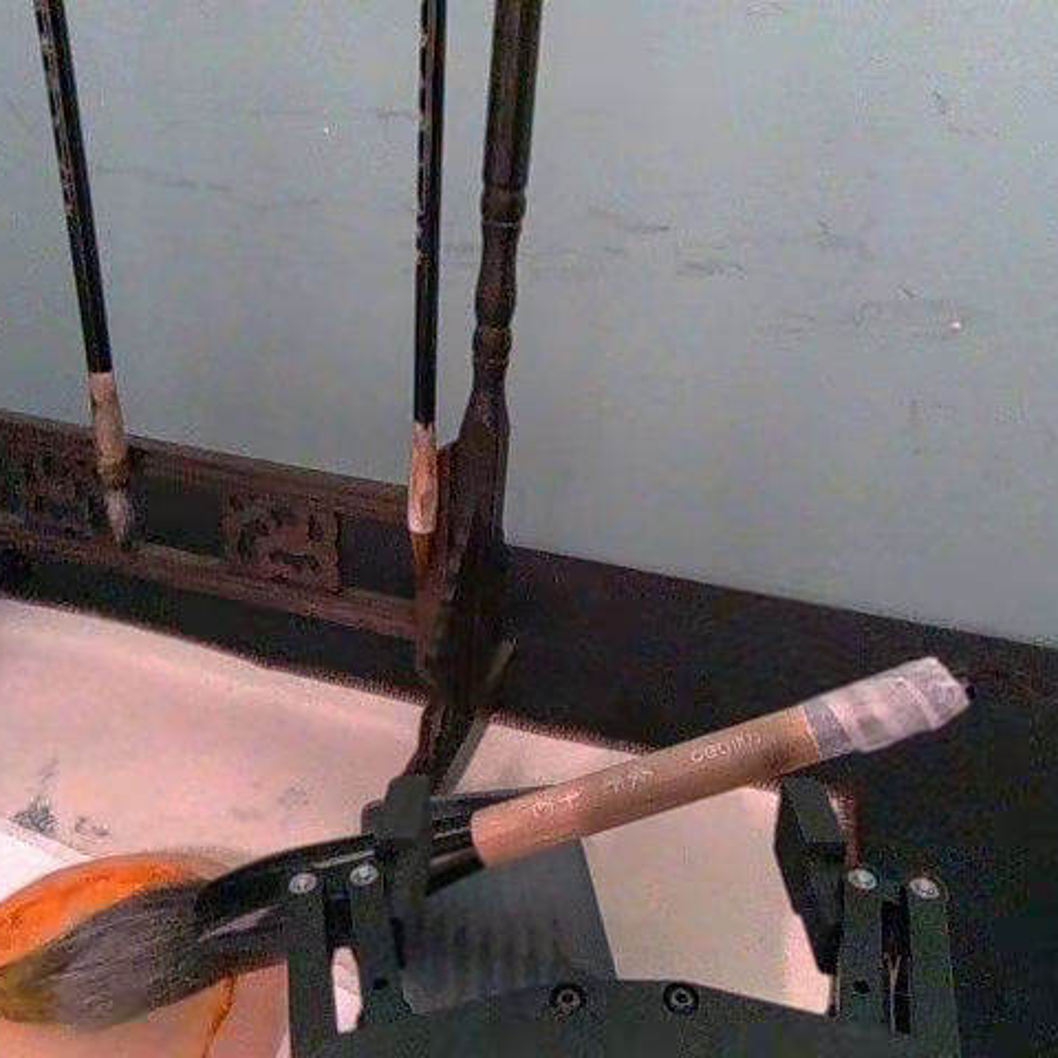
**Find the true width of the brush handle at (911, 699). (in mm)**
My estimate is 13 mm.

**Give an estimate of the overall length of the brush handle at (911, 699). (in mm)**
It's 113 mm long.

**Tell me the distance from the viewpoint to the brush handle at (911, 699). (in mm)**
I'd estimate 184 mm.

